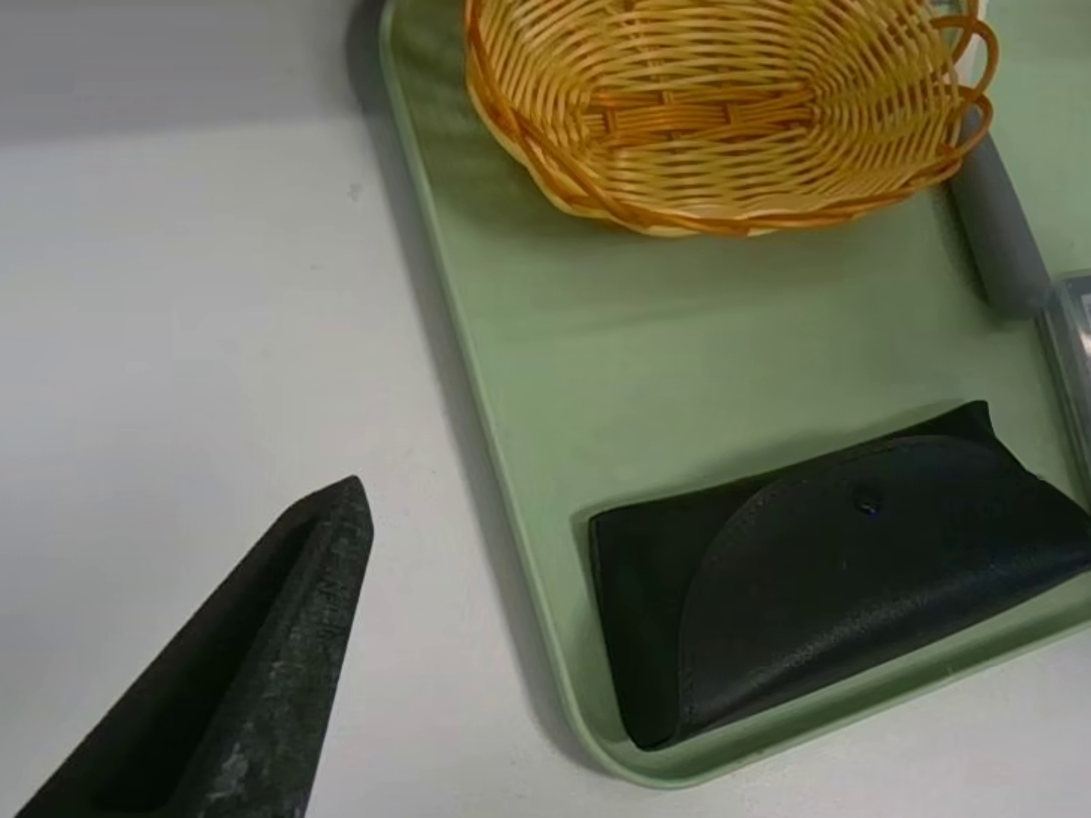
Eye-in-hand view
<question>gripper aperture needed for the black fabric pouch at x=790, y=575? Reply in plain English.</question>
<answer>The black fabric pouch at x=790, y=575 has a width of 6.5 centimetres.</answer>
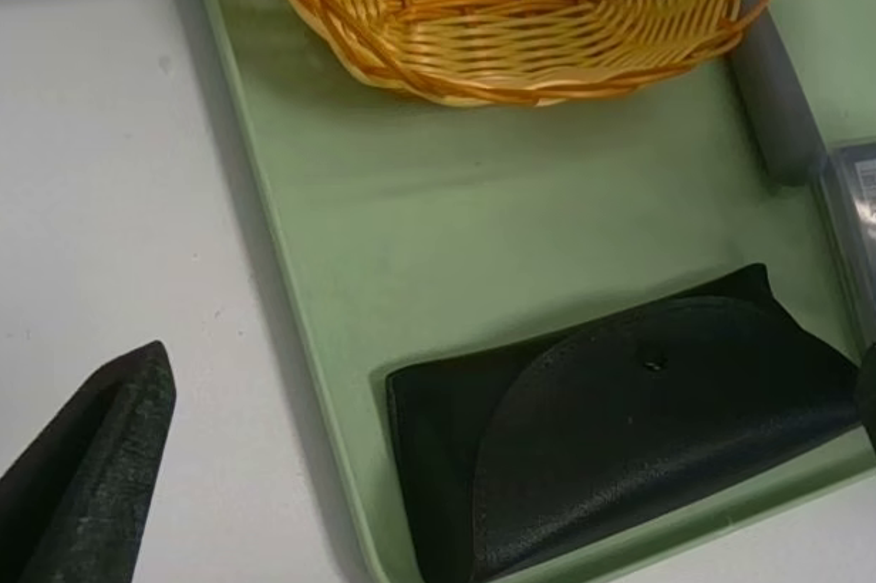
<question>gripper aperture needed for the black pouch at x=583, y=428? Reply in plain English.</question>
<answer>The black pouch at x=583, y=428 has a width of 6.5 centimetres.</answer>
